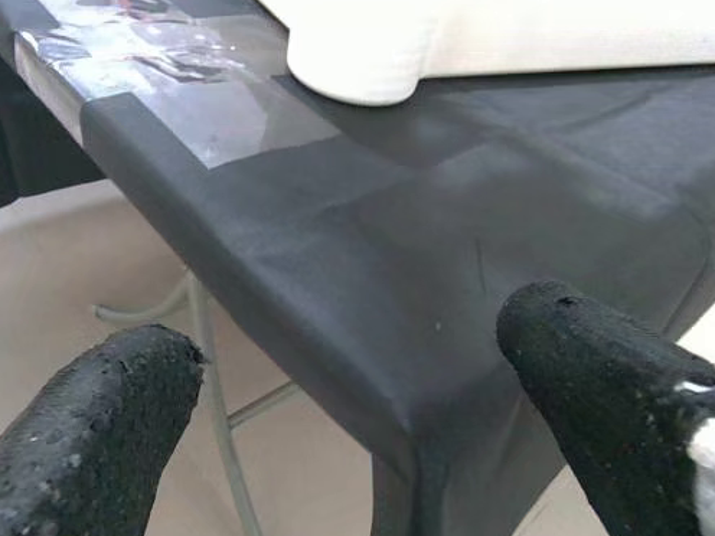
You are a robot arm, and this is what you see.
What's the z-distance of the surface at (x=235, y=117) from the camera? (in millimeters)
236 millimeters
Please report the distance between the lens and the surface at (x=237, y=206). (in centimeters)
19.3 centimeters
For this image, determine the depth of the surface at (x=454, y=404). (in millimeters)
150 millimeters
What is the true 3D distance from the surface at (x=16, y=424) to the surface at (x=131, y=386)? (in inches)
0.6 inches
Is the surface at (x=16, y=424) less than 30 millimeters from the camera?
no
